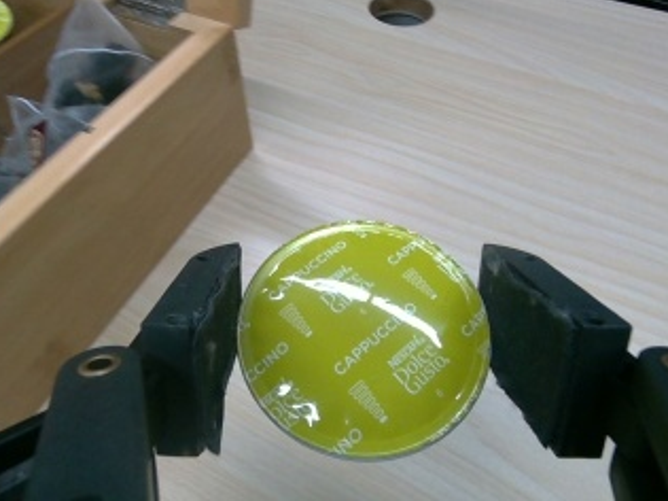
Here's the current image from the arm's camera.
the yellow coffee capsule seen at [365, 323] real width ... 5 centimeters
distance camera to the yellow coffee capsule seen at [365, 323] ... 9 centimeters
